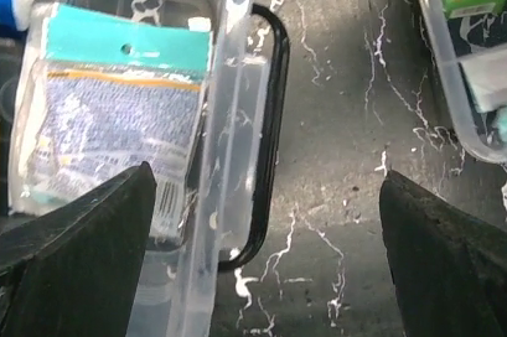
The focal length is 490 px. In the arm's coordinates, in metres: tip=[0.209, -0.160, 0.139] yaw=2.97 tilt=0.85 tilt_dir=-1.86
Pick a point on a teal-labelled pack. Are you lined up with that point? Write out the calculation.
Teal-labelled pack: at (82, 35)
Spot straight below the gripper: (237, 147)
Offset right in the picture ≈ -0.076 m
Offset up in the picture ≈ 0.056 m
Picture right, in the arm's axes = (cos(yaw), sin(yaw)) = (cos(2.97), sin(2.97)) = (-0.985, 0.171)
Picture up, in the arm's axes = (-sin(yaw), cos(yaw)) = (-0.171, -0.985)
Move = offset right · picture right + offset up · picture up = -0.076 · (-0.985, 0.171) + 0.056 · (-0.171, -0.985) = (0.065, -0.068) m
New position = tip + move = (0.209, -0.160) + (0.065, -0.068) = (0.274, -0.228) m
Distance to move = √(0.065² + (-0.068)²) = 0.094 m
Lined up (within 0.02 m)? 0.094 ≥ 0.02, so no
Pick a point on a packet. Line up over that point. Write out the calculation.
Packet: at (112, 98)
Spot straight below the gripper: (237, 147)
Offset right in the picture ≈ -0.060 m
Offset up in the picture ≈ 0.026 m
Picture right, in the arm's axes = (cos(yaw), sin(yaw)) = (cos(2.97), sin(2.97)) = (-0.985, 0.171)
Picture up, in the arm's axes = (-sin(yaw), cos(yaw)) = (-0.171, -0.985)
Move = offset right · picture right + offset up · picture up = -0.060 · (-0.985, 0.171) + 0.026 · (-0.171, -0.985) = (0.055, -0.036) m
New position = tip + move = (0.209, -0.160) + (0.055, -0.036) = (0.264, -0.196) m
Distance to move = √(0.055² + (-0.036)²) = 0.066 m
Lined up before the move (within 0.02 m)? 0.066 ≥ 0.02, so no
